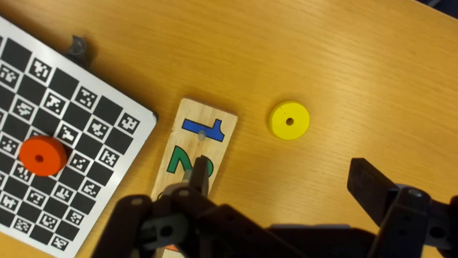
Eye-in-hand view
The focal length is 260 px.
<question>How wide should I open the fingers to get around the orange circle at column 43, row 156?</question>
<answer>About 3.7 centimeters across.</answer>
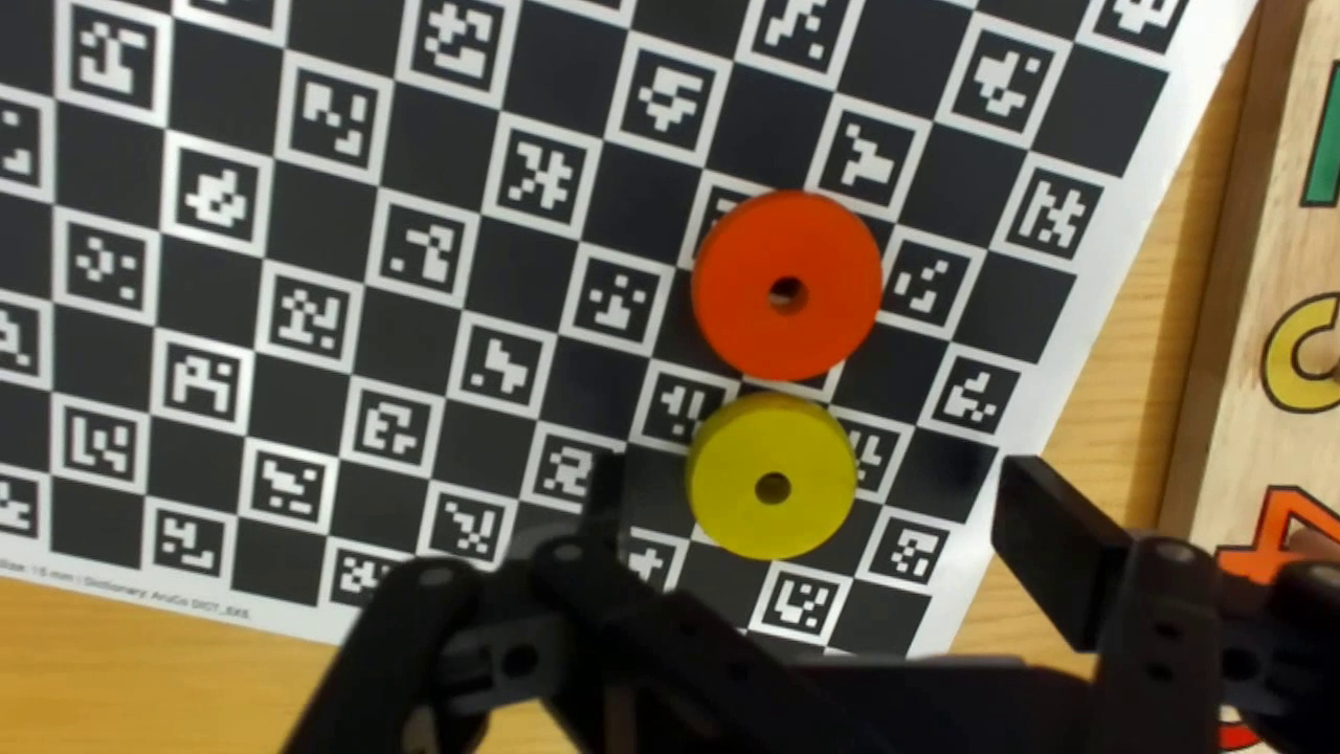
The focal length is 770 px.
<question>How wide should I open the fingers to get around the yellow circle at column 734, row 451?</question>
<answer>About 3.6 centimeters across.</answer>
